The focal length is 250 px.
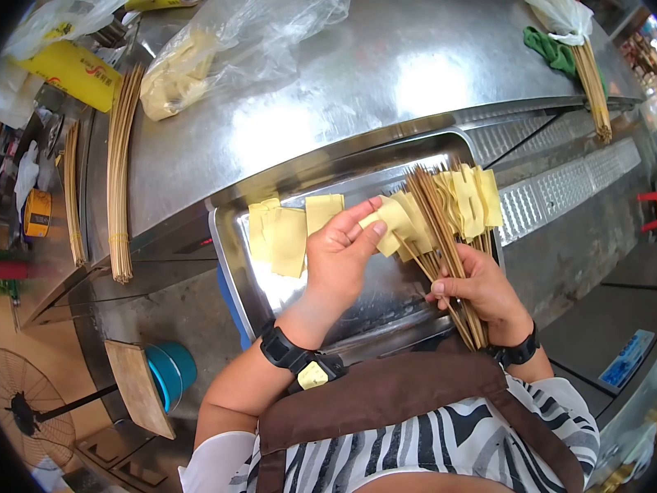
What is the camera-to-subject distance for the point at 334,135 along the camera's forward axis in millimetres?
251

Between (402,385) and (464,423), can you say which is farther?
(402,385)

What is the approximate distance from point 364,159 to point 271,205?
0.507 feet

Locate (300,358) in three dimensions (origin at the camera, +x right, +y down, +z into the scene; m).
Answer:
(-0.030, 0.121, 0.253)

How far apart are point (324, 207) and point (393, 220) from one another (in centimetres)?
12.0

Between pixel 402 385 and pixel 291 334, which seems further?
pixel 291 334

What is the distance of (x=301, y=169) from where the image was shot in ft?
1.173

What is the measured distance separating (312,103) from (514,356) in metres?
0.406

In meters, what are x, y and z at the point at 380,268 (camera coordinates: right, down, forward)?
(0.076, 0.032, 0.363)

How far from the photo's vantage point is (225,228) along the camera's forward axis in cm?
33.1

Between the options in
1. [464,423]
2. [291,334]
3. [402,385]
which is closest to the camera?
[464,423]

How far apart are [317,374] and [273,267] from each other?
0.548 ft

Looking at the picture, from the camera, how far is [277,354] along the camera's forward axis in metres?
0.246

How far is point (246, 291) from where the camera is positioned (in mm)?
339

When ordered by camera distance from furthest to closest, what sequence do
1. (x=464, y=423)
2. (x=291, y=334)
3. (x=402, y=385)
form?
(x=291, y=334) → (x=402, y=385) → (x=464, y=423)

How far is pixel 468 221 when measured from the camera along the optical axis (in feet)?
0.953

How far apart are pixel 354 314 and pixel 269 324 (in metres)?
0.148

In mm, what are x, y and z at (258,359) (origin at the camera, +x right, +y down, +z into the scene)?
(-78, 125, 252)

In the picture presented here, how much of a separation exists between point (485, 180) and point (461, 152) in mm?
59

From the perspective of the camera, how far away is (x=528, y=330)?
235mm

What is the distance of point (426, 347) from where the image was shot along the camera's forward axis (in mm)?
300

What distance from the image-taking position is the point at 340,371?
0.767 feet
